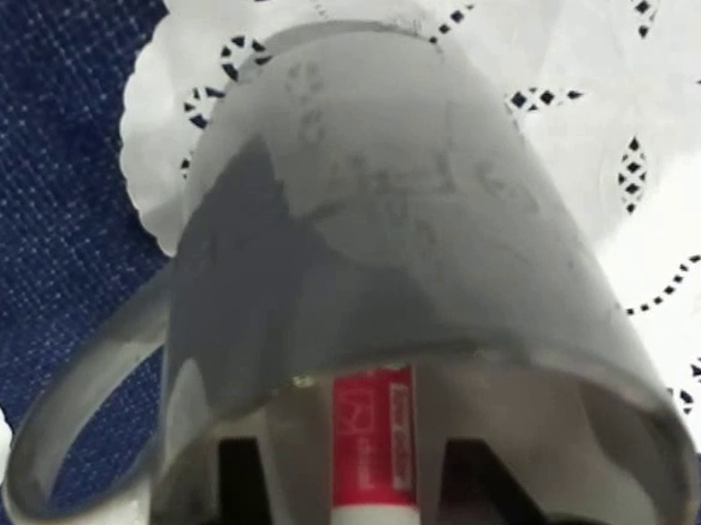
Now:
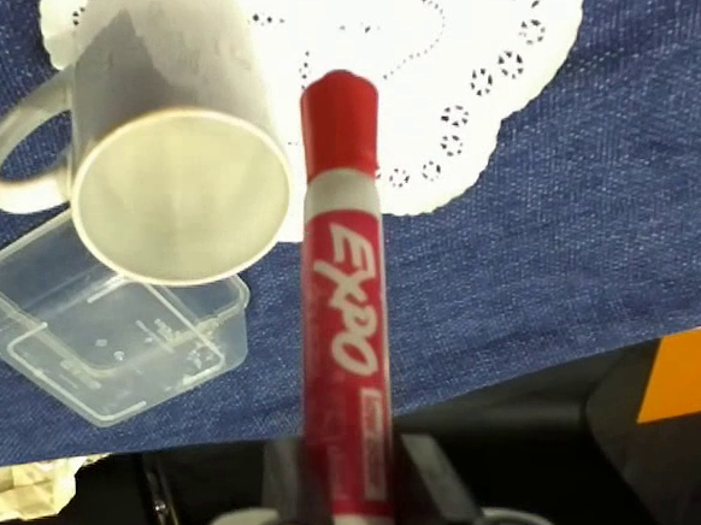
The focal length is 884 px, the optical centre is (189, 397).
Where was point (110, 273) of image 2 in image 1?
out of view
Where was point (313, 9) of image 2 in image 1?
[643, 49]
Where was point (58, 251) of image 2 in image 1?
out of view
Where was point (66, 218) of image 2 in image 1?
hidden
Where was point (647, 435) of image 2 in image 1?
out of view
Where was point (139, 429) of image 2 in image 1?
out of view
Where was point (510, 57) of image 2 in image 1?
out of view
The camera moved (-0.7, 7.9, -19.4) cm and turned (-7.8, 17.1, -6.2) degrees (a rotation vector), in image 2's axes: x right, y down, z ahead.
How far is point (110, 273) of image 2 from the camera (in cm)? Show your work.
In image 1: out of view, so can't triangulate
Depth ≈ 45.7 cm
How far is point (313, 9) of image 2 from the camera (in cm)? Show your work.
In image 1: (643, 49)
Lens distortion: small
Without the rotation = (643, 49) rotated by (7.8, -17.1, 6.2) degrees = (401, -16)
Shift in x = 401 - 313 = 88 px
Pixels from centre = 401 - 189 = 212 px
Depth = (focal length · move right - pixels from centre · move ahead) / shift = (884 · (-0.7) - 212 · (-19.4)) / 88 = (-618.8 - (-4112.8)) / 88 = 3494 / 88 = 39.7 cm
